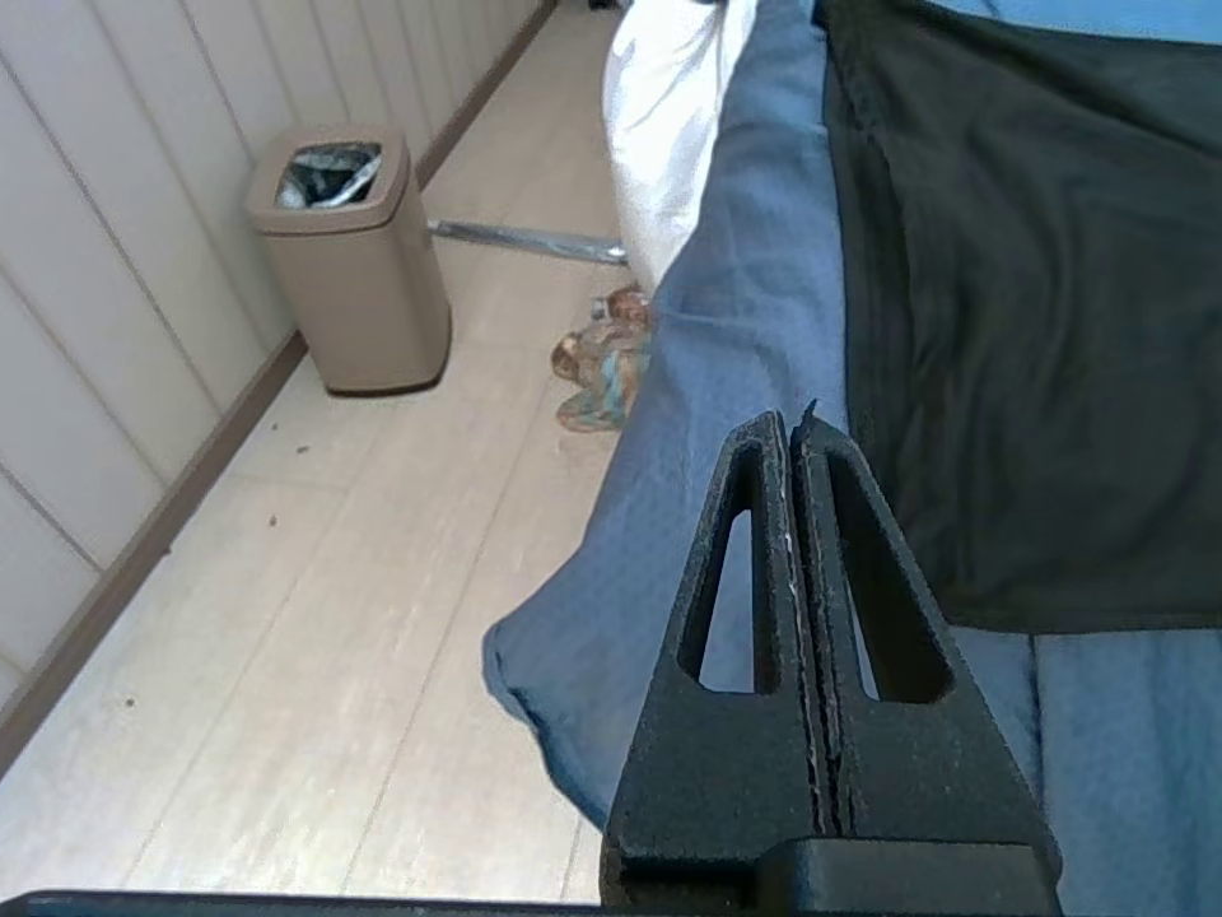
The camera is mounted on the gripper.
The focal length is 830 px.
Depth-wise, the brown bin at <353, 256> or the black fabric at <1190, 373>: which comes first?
the black fabric

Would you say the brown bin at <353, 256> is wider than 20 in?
no

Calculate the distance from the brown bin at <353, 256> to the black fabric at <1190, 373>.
39.8 in

